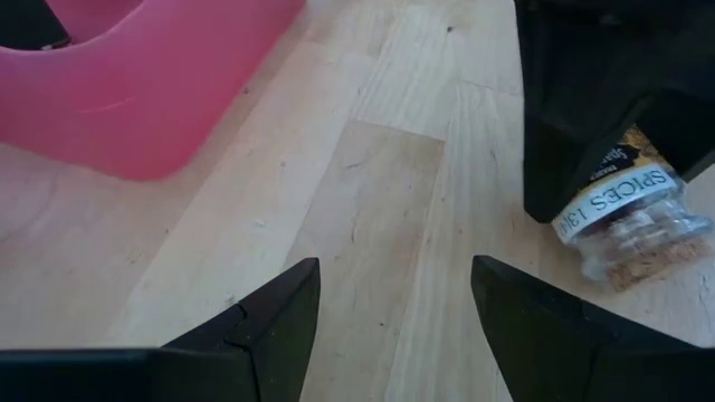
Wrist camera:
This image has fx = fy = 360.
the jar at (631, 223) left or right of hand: Right.
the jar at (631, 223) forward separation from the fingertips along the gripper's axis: 0.8 cm.
